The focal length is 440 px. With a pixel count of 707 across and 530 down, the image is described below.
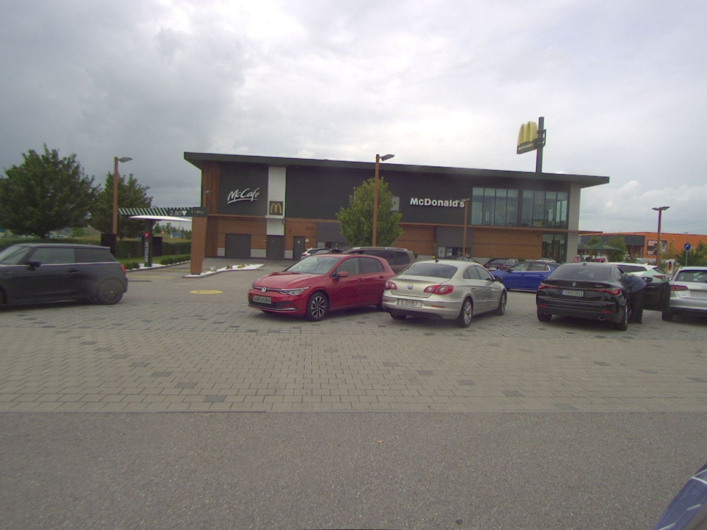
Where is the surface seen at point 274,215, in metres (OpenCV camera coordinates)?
(-7.24, -4.41, 40.26)

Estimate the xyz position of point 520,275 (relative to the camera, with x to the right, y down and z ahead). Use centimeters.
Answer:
(751, 47, 1973)

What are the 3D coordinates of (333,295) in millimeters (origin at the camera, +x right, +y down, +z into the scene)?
(-446, 644, 9768)

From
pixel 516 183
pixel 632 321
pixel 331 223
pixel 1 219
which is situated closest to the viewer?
pixel 632 321

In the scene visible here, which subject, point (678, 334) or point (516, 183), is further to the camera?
point (516, 183)

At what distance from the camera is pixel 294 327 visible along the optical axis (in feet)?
27.9

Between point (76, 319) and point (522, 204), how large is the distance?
140 feet

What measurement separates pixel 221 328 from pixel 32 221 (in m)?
22.4

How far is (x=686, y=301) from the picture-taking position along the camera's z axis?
429 inches

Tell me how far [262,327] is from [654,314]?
10835 millimetres

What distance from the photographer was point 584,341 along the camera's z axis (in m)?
8.12

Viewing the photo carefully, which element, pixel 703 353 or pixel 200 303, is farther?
pixel 200 303

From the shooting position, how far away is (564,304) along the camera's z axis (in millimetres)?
9678

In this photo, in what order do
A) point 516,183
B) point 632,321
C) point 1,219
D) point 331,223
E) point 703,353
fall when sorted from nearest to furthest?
1. point 703,353
2. point 632,321
3. point 1,219
4. point 331,223
5. point 516,183

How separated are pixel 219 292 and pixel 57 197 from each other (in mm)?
16354

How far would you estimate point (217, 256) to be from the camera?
136 ft

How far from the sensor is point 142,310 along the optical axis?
983cm

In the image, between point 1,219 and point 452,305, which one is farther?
point 1,219

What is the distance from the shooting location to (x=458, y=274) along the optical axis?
9318 mm

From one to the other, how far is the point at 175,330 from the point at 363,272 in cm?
462

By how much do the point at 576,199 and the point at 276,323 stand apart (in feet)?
144

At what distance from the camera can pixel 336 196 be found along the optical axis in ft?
139

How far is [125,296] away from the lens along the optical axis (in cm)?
1219
